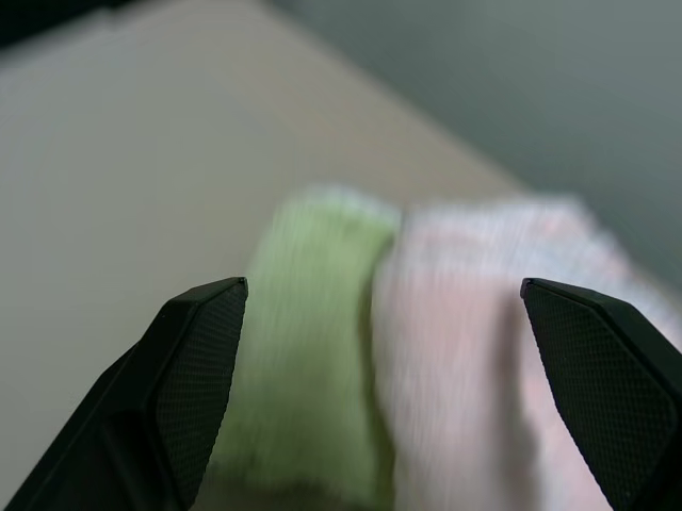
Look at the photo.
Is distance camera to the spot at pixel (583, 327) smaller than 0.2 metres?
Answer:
Yes
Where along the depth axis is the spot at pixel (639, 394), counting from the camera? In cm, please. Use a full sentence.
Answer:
The camera sees the spot at pixel (639, 394) at a depth of 6.5 centimetres.
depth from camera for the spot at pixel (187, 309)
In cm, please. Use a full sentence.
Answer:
The distance from the camera to the spot at pixel (187, 309) is 7.6 centimetres.
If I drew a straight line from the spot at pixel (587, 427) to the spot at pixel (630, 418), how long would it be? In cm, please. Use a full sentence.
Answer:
Taking depth into account, the spot at pixel (587, 427) and the spot at pixel (630, 418) are 1.2 centimetres apart.
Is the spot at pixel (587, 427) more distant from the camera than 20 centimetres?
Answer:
No
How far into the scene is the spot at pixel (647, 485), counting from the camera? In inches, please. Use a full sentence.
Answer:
Seen from the camera, the spot at pixel (647, 485) lies at a depth of 2.5 inches.
